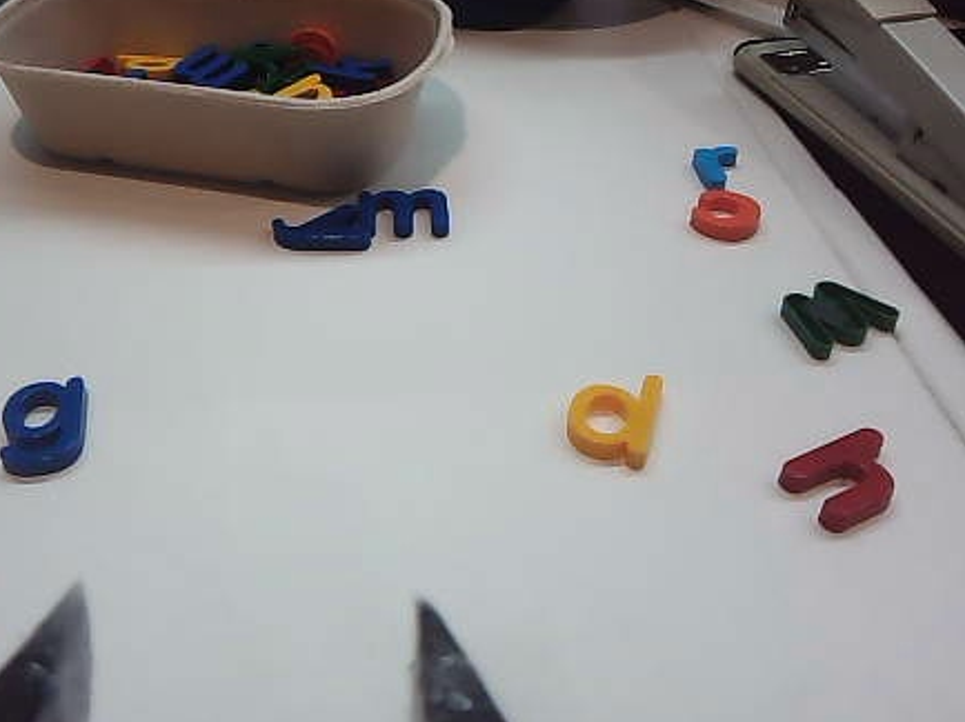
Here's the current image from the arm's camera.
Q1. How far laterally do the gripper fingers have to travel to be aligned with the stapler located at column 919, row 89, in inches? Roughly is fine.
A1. Approximately 8in to the right.

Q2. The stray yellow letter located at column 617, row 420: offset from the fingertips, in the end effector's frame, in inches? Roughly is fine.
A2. Move 3in to the right, 4in down and 6in forward.

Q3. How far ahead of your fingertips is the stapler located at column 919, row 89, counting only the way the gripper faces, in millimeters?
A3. 268mm forward.

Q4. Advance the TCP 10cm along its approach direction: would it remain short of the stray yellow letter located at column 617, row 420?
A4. Yes

